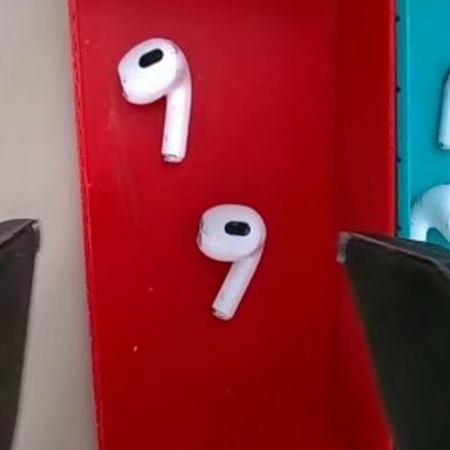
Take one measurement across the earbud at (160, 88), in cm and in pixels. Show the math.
True size ≈ 2.7 cm
Opposite edges: (139, 45), (186, 139)
Apparent size = √((186 - 139)² + (139 - 45)²) = 105 px
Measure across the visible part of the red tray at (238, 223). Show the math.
True size ≈ 7.9 cm
Opposite edges: (85, 224), (395, 222)
Apparent size = √((395 - 85)² + (224 - 222)²) = 310 px
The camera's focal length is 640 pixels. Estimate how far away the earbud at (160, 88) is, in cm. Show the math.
Depth = focal length · true size / apparent size = 640 · 2.7 / 105 = 16.5 cm
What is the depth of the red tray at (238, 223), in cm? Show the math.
Depth = focal length · true size / apparent size = 640 · 7.9 / 310 = 16.3 cm
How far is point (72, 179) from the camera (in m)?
0.17
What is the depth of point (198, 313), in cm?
17.6
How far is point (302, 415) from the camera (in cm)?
18.2
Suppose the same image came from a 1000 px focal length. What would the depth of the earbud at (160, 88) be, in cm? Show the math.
Depth = focal length · true size / apparent size = 1000 · 2.7 / 105 = 25.7 cm
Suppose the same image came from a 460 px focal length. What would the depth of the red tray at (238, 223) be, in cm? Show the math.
Depth = focal length · true size / apparent size = 460 · 7.9 / 310 = 11.7 cm
